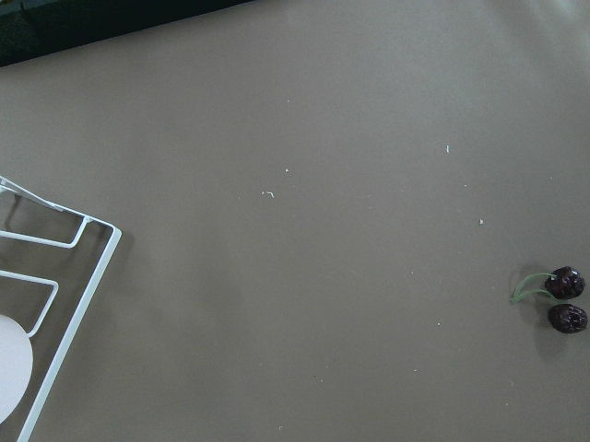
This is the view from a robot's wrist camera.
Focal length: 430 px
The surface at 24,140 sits 37.3 centimeters from the camera.
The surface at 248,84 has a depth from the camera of 39.5 centimeters.
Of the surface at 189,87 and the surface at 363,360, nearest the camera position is the surface at 363,360.
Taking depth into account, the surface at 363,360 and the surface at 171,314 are 15.7 centimeters apart.
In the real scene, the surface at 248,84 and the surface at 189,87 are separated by 5.4 centimeters, point to point.
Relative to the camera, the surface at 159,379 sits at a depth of 33.0 centimeters.
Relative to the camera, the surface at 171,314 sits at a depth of 34.3 centimeters.
